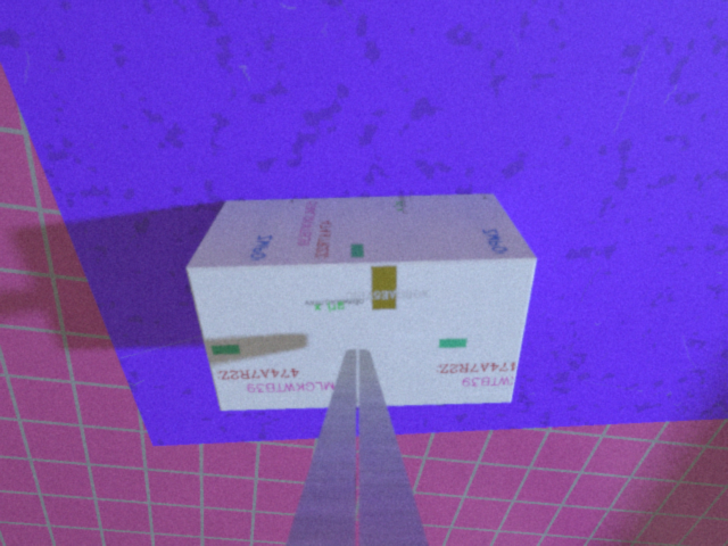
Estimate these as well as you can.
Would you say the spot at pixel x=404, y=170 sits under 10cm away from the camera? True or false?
False.

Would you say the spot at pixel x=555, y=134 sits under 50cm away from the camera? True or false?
True.

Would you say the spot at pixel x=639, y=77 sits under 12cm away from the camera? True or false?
False.

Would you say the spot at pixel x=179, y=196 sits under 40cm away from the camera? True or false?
True.

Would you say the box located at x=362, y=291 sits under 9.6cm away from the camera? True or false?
False.

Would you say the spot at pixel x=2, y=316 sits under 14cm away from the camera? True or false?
False.

